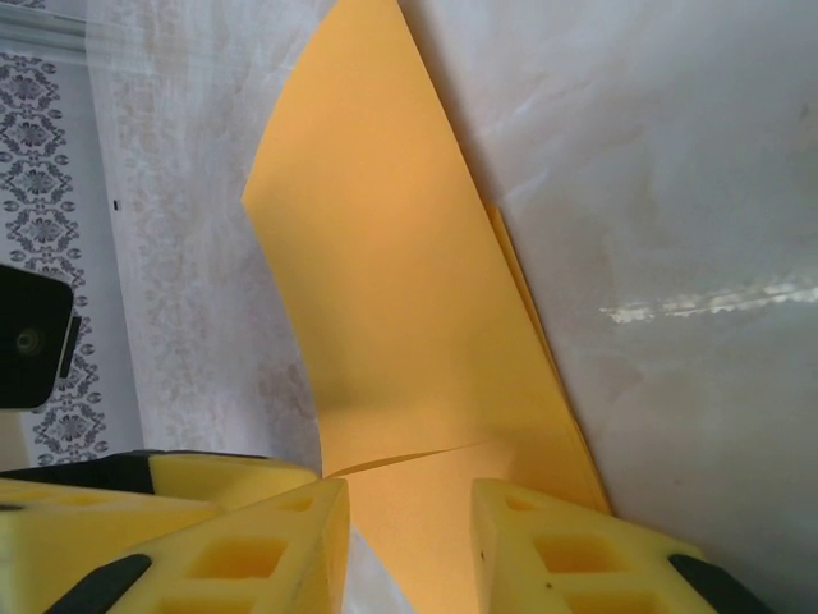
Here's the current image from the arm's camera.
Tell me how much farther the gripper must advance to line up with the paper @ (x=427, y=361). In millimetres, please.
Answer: 32 millimetres.
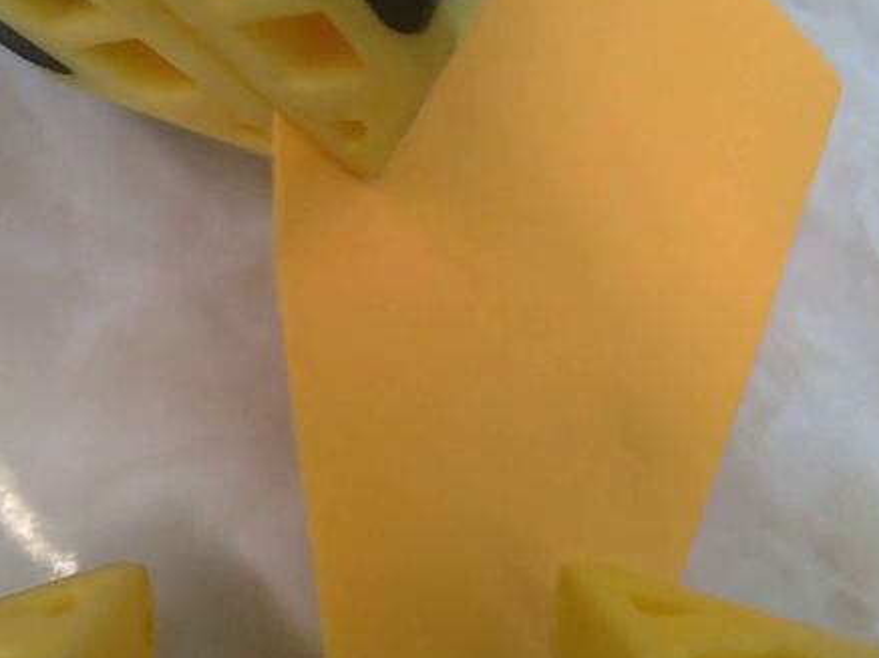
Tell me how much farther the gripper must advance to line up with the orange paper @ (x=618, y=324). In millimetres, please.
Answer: 53 millimetres.
